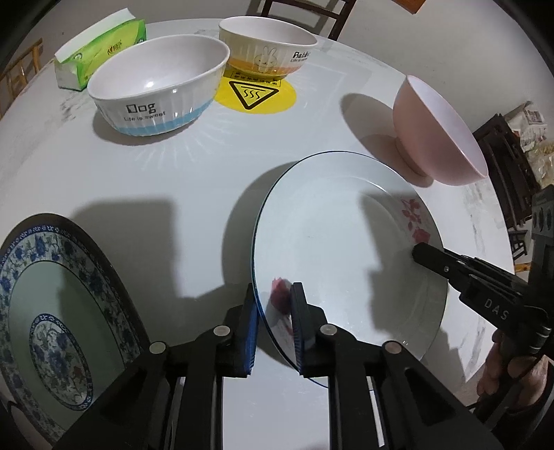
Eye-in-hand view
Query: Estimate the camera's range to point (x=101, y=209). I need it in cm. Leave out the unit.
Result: 11.7
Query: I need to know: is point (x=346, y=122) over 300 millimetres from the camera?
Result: No
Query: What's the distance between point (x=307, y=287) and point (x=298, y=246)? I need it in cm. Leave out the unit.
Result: 2.8
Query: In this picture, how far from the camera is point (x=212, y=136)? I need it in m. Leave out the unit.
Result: 0.159
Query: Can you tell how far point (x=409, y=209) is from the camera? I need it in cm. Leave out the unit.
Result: 16.6
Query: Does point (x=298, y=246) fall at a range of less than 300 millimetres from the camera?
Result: Yes
